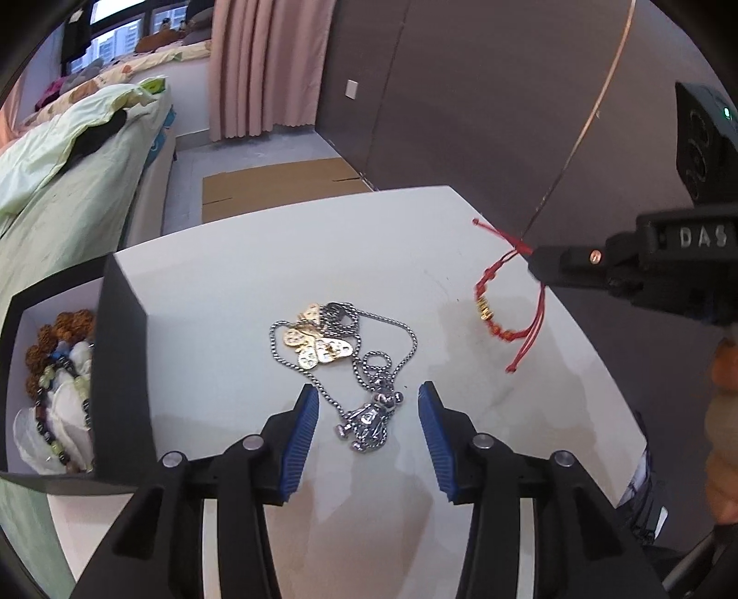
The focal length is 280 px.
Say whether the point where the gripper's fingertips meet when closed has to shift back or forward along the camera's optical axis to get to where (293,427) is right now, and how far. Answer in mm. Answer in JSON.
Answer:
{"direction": "back", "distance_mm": 45}

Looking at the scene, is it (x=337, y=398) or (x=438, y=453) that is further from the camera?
(x=337, y=398)

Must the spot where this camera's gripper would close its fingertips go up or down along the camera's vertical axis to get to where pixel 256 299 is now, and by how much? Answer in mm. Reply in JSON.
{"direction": "up", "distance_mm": 46}

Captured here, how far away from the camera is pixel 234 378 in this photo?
0.14m

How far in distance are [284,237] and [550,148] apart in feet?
1.91

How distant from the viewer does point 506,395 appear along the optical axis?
16.6 centimetres

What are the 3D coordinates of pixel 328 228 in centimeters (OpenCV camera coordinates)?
(-3.4, -7.2, 22.7)

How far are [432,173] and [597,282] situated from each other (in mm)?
813

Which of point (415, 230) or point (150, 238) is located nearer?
point (415, 230)

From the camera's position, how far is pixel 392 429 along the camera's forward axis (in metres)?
0.14

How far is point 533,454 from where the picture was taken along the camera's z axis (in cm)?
14.4

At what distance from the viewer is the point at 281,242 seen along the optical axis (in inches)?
8.22

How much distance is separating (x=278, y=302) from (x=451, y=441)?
0.14 metres

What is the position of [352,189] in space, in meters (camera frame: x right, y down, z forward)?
(-0.068, -0.518, 1.078)

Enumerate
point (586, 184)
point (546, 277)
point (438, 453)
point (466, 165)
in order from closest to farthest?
point (438, 453)
point (546, 277)
point (586, 184)
point (466, 165)

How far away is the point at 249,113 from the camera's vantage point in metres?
1.09

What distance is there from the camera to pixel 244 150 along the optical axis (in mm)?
1184

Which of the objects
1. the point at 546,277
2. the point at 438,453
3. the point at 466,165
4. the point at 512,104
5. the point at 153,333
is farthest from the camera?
the point at 466,165

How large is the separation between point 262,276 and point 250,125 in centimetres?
147.5

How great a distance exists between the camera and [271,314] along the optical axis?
17.1cm

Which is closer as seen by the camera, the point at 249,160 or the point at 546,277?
the point at 546,277

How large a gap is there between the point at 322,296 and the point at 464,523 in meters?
0.17

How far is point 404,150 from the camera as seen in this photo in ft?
2.80

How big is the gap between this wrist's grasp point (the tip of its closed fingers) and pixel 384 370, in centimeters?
3.4

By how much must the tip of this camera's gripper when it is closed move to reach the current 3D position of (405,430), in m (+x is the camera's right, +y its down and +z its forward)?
(0.020, 0.028, 0.014)

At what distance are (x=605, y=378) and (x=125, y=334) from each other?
0.36m

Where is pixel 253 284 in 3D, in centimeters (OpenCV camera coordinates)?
(-7.8, -2.1, 18.1)
